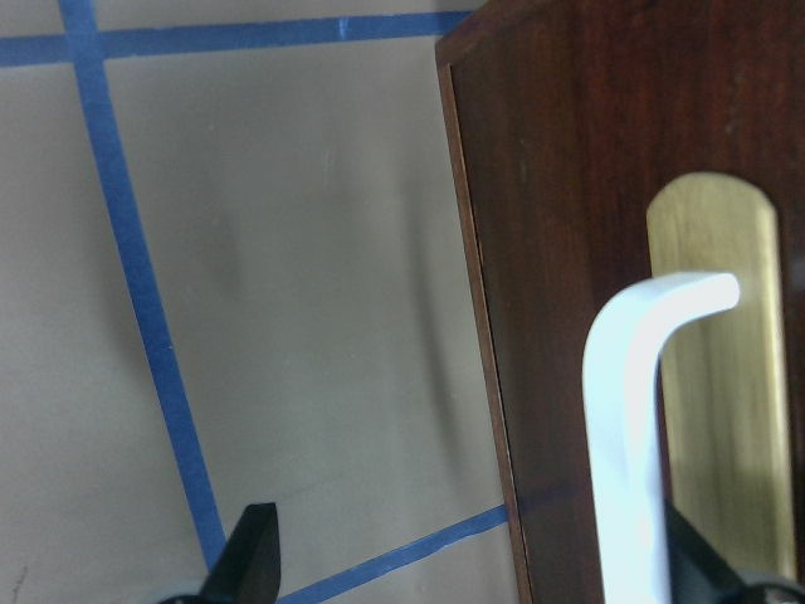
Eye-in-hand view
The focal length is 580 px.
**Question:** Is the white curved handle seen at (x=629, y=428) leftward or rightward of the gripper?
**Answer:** right

